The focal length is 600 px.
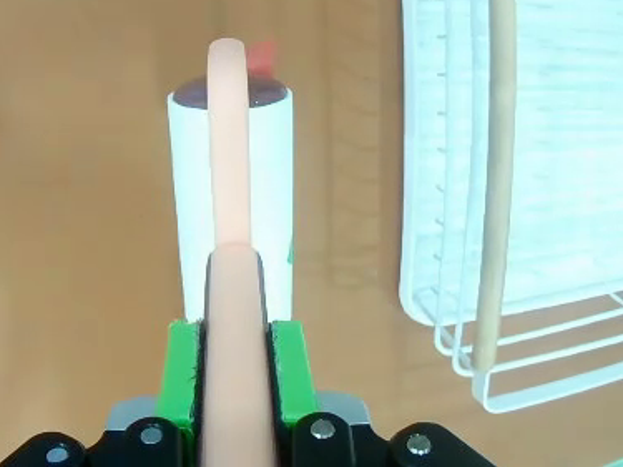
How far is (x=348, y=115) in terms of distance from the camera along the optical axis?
1.332 feet

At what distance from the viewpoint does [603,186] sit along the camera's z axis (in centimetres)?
48.7

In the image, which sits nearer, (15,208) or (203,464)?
(203,464)

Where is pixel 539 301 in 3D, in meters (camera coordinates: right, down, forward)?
(0.199, 0.060, 0.500)

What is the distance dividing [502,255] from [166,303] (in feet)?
0.747

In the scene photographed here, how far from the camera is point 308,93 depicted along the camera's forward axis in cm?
39.4

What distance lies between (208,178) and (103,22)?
22.1 cm

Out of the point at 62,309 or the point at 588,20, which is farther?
the point at 588,20

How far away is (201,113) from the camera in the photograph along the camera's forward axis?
0.176 meters

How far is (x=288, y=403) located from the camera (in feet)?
0.389

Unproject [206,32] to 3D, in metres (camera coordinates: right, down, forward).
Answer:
(-0.065, -0.128, 0.364)

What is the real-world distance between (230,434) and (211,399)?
0.011 meters

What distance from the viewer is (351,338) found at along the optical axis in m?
0.458

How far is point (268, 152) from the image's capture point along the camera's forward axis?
184mm

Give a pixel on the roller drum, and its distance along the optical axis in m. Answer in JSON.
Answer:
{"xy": [228, 178], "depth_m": 0.166}

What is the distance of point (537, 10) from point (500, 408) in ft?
0.959

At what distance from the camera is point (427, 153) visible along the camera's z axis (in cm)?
42.5
